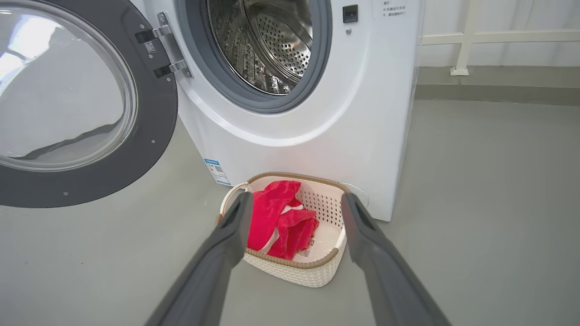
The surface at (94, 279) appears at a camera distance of 0.674m.
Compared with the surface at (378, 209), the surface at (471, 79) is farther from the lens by 0.445m.
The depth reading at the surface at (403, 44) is 0.320m.
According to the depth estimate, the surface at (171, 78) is 0.538m from the camera.
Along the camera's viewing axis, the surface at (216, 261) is 0.071m out.
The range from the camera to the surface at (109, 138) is 0.493m.
